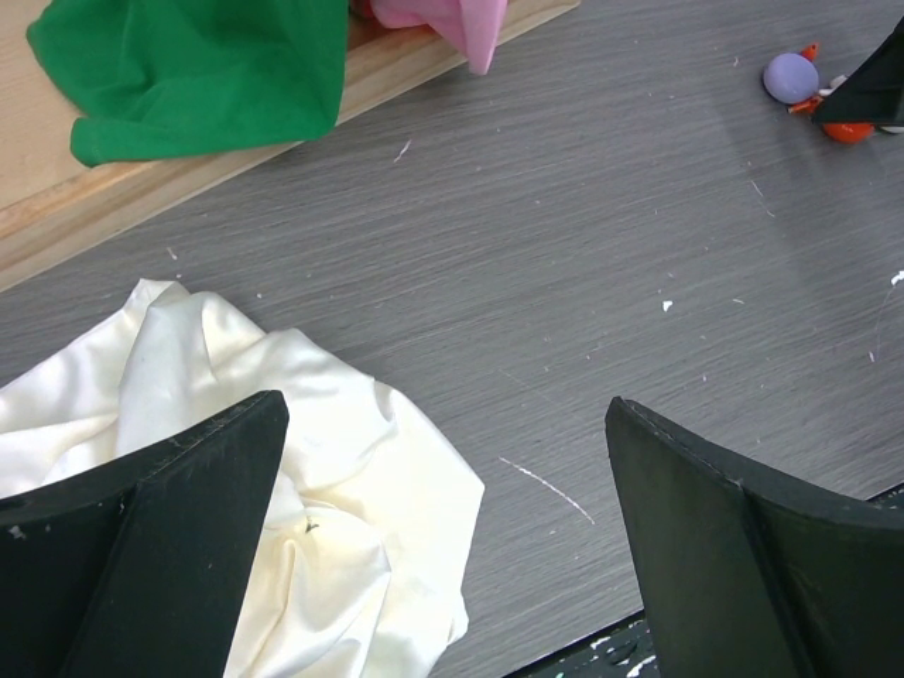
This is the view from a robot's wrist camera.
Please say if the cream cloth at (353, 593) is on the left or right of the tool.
left
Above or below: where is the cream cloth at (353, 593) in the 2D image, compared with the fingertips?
below
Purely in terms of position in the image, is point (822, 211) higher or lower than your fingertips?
higher
